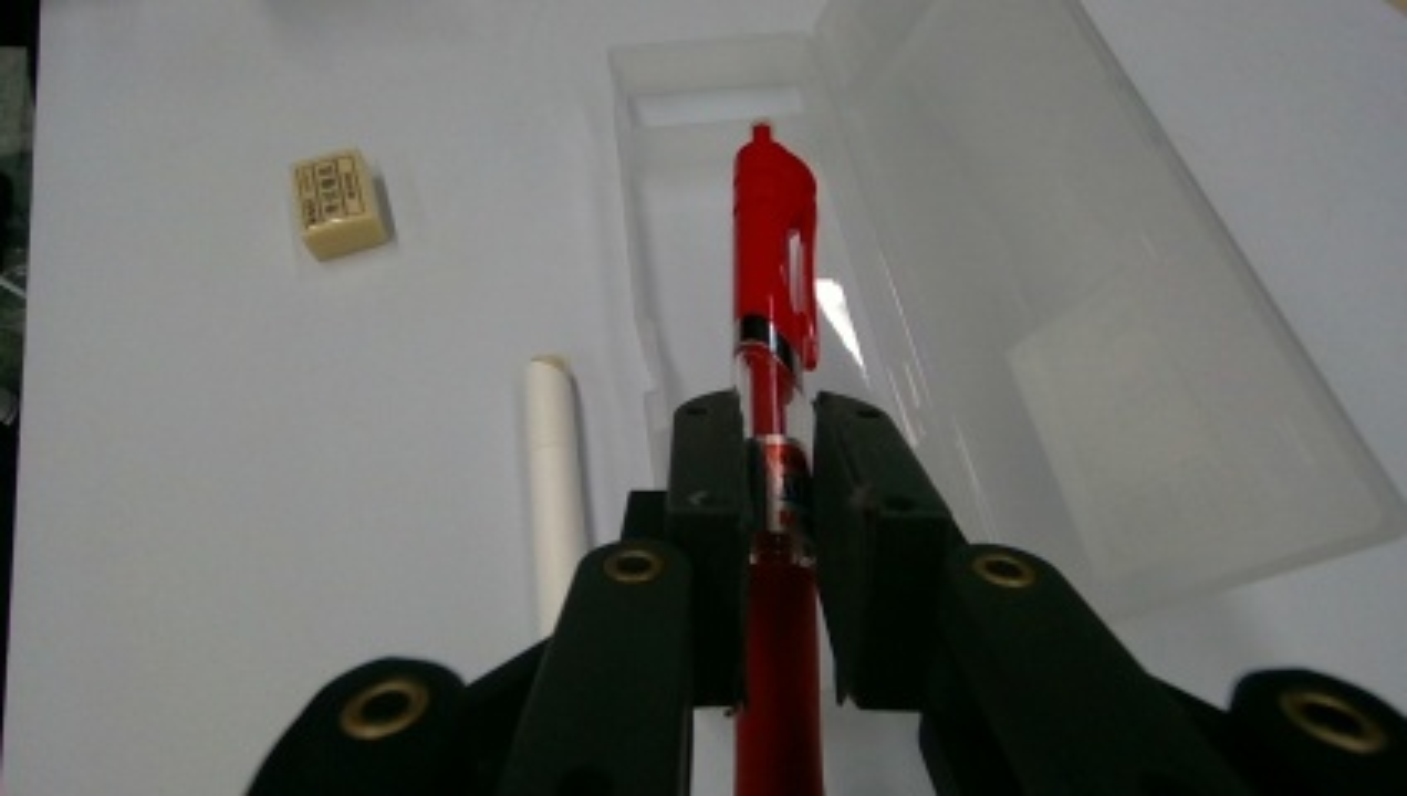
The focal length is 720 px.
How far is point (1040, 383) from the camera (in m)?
0.158
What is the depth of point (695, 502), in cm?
7.3
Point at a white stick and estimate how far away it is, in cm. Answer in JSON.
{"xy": [555, 469], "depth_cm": 18.6}
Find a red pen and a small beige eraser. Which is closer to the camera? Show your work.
Red pen: at (774, 184), depth ≈ 12.0 cm
Small beige eraser: at (333, 190), depth ≈ 22.5 cm
Comparison: 12.0 < 22.5
Closer: red pen
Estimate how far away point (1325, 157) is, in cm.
24.9
